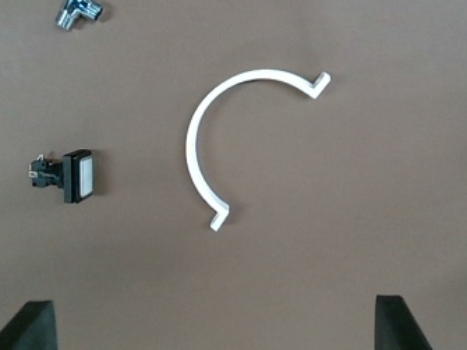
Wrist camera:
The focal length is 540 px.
Query: How far apart are the fingertips and the white curved clip?
Result: Distance is 40.0 cm.
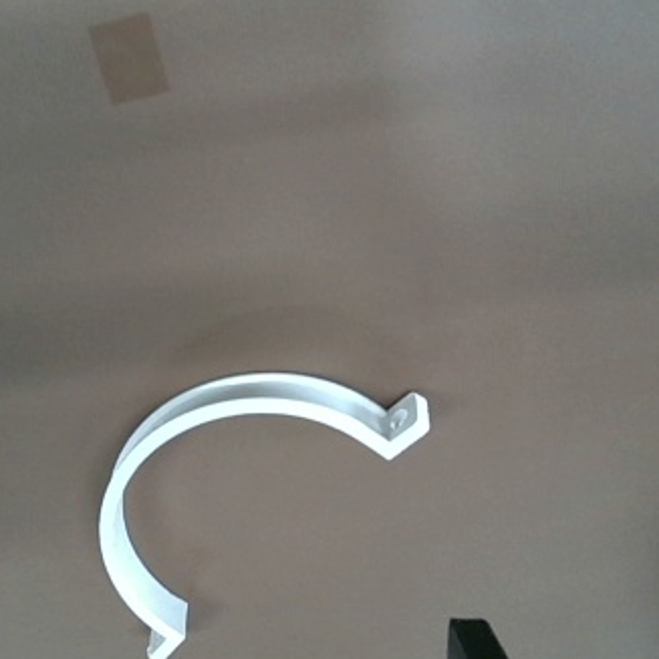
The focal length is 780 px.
Query: How far apart are the fingertips and the white curved clip?
Result: Distance is 19.3 cm.
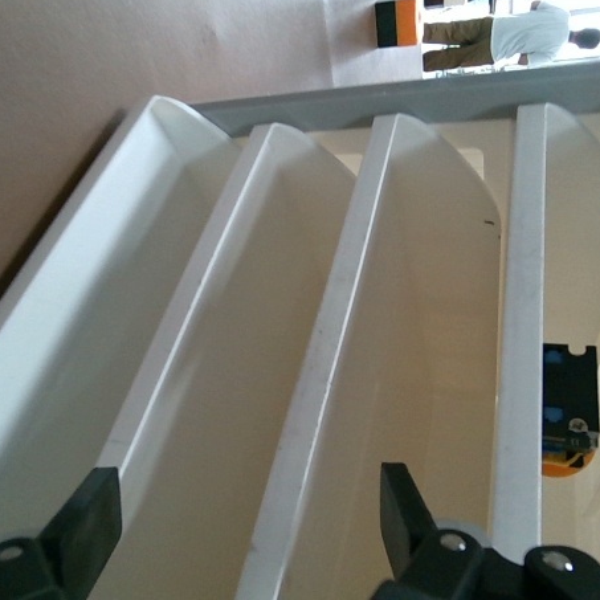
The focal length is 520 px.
Query: How far apart are the fingertips and the bolt near (552, 559)?
Result: Distance is 9.1 cm.
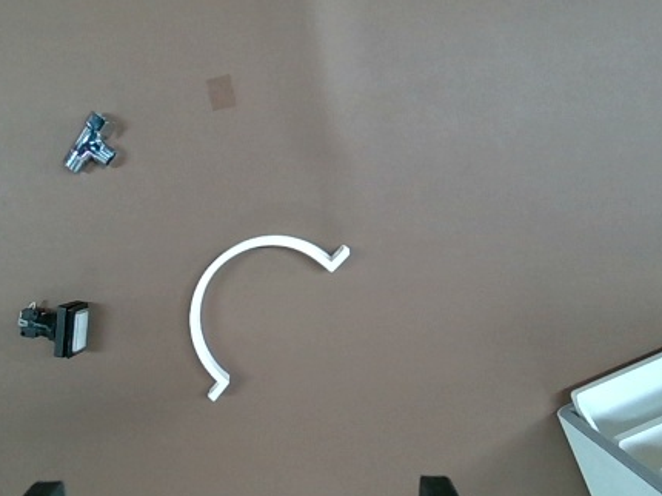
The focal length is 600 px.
Query: How far apart are the fingertips and the white curved clip?
Result: Distance is 42.7 cm.
